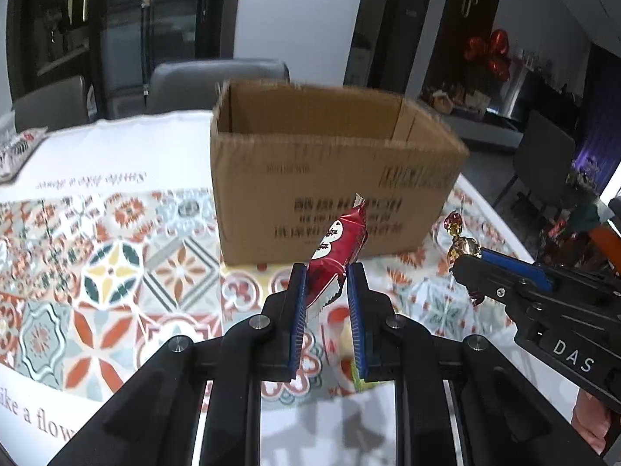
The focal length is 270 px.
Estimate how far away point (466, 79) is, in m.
2.271
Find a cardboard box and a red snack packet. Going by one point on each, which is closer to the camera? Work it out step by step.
Cardboard box: pixel (295, 151), depth ~ 18.8 cm
Red snack packet: pixel (341, 246), depth ~ 12.6 cm
Depths: 12.6 < 18.8
Closer to the camera: red snack packet
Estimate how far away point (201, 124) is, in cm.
50.3
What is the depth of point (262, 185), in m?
0.201
